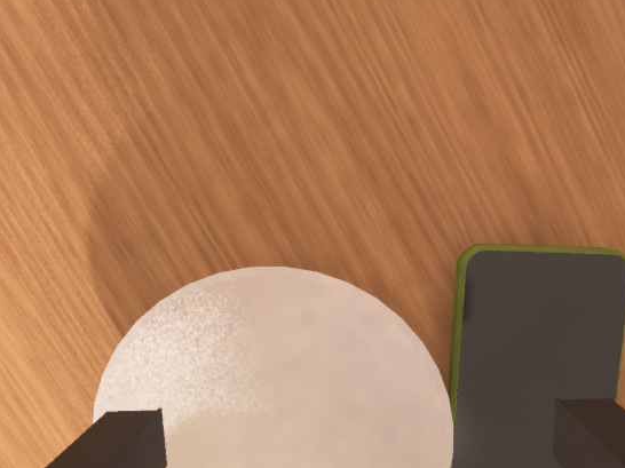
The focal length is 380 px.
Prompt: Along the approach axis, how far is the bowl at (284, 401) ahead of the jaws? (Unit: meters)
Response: Approx. 0.058 meters.

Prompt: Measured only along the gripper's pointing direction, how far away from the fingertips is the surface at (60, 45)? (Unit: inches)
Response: 2.5 inches.

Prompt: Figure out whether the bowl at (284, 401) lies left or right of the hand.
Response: Left, I think.

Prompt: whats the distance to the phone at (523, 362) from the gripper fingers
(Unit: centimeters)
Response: The phone at (523, 362) is 8.9 centimeters away.

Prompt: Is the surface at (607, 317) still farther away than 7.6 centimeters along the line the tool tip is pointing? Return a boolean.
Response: False

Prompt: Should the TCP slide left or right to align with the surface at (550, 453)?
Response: Right, as far as I can tell.

